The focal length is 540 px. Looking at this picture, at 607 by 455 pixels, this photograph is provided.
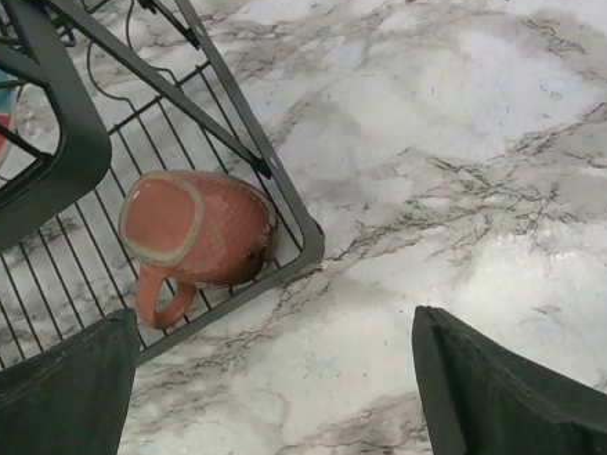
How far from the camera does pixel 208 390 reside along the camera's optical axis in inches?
14.32

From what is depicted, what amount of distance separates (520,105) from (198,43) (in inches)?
8.90

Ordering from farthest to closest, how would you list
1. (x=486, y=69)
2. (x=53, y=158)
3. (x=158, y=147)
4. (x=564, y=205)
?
(x=158, y=147) > (x=486, y=69) > (x=564, y=205) > (x=53, y=158)

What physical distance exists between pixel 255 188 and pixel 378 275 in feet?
0.313

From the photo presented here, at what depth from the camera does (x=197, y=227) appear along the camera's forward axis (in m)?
0.257

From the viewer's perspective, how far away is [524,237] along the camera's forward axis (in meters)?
0.327

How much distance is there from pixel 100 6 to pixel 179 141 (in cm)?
13.2

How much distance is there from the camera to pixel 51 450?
0.313ft

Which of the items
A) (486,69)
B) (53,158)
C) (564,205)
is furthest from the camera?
(486,69)

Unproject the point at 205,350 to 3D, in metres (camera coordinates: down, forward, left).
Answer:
(0.084, 0.367, 0.067)

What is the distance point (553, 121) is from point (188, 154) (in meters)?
0.241

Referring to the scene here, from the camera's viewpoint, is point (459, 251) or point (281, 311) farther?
point (281, 311)

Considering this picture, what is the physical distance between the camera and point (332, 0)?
0.377 meters

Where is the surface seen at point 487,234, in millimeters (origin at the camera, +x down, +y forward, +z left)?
(4, 333, -113)

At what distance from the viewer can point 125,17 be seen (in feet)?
1.365

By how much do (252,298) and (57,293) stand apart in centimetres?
15.6

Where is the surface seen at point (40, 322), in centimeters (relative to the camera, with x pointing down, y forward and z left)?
(7.2, 40.2, 19.8)

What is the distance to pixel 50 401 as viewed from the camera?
0.314ft

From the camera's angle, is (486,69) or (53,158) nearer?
(53,158)

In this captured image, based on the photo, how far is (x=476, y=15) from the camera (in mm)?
351

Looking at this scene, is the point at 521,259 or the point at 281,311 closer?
the point at 521,259

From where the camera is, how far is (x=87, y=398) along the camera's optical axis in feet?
0.366

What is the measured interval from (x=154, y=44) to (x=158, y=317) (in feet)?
0.689
